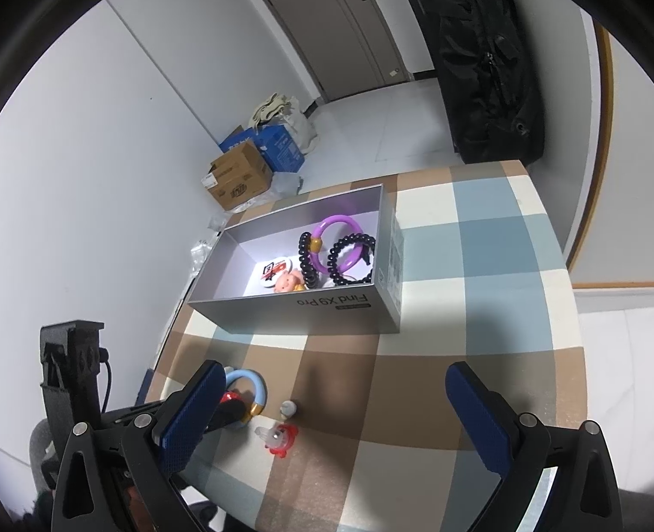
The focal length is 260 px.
<question>Need to know the nearer one: the surface at (477, 323) or the surface at (544, 180).
[1] the surface at (477, 323)
[2] the surface at (544, 180)</question>
<answer>1</answer>
<question>Figure out the depth difference between the surface at (180, 138) and the closer surface at (292, 472)
[1] 34.8 in
[2] 57.1 in
[3] 21.3 in</question>
<answer>1</answer>
<question>Report the depth value at the surface at (419, 496).
[1] 4.1 in
[2] 2.7 in
[3] 6.0 in
[4] 8.9 in</question>
<answer>1</answer>
<question>Depth reading at the surface at (260, 122)?
[1] 97.3 in
[2] 26.6 in
[3] 186.1 in
[4] 50.9 in</question>
<answer>4</answer>
<question>Estimate depth: the surface at (456, 448).
[1] 4.5 in
[2] 7.3 in</question>
<answer>1</answer>
<question>Find the real distance, not the image one, between the surface at (456, 448) and the surface at (292, 472).
[1] 4.5 in
[2] 9.1 in
[3] 18.4 in
[4] 2.2 in</question>
<answer>1</answer>
